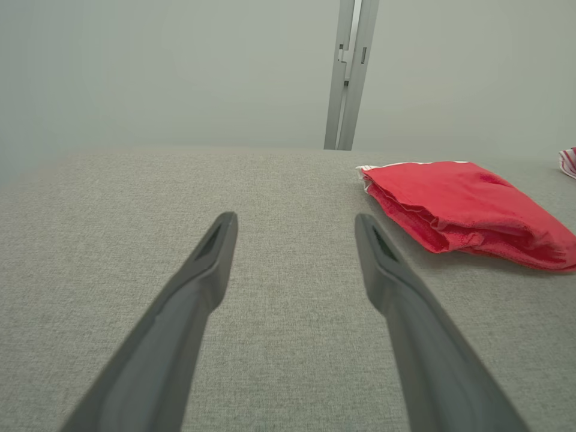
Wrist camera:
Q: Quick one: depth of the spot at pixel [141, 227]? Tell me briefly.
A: 28.7 centimetres, roughly.
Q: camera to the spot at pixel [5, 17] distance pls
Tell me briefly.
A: It's about 59.4 centimetres away.
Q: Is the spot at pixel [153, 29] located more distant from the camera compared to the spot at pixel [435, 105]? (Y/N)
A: N
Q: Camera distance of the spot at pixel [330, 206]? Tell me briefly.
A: The spot at pixel [330, 206] sits about 32.7 centimetres away.
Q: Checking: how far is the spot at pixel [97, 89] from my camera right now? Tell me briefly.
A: Depth: 69.4 centimetres.
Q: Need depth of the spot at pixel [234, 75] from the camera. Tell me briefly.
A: About 69.0 centimetres from the camera.
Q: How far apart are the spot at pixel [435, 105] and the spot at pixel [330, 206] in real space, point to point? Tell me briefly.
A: Somewhere around 59.9 centimetres.
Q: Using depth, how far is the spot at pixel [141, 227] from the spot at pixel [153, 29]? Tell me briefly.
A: I get 57.0 centimetres.
